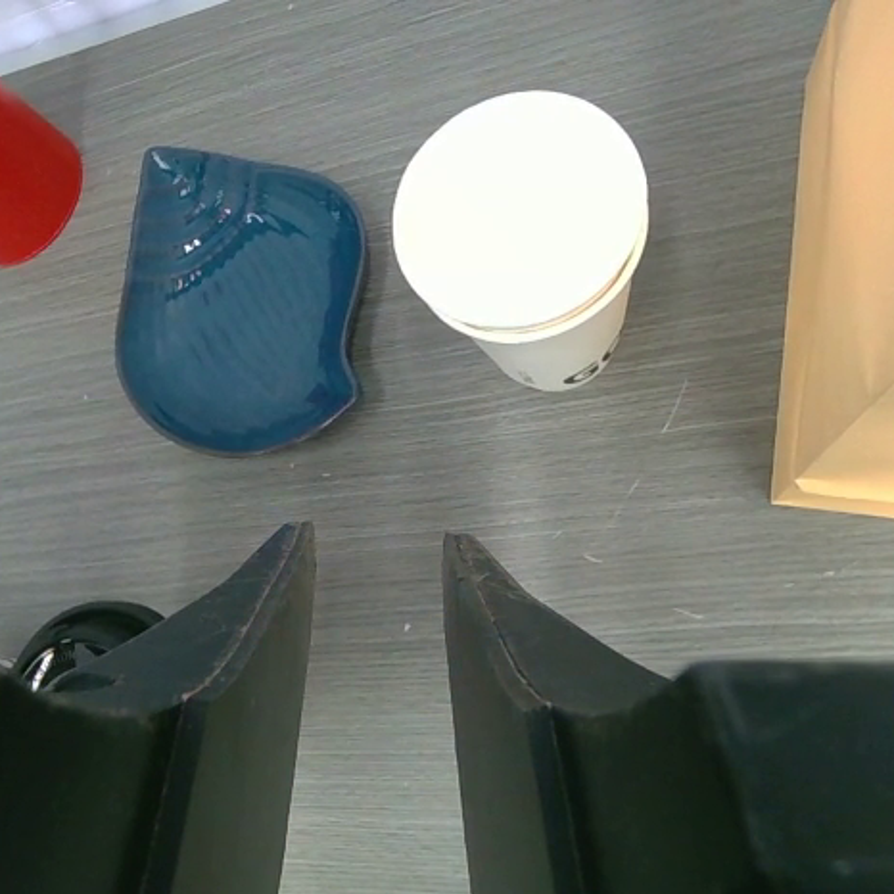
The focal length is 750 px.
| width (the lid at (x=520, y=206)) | 8.9 cm |
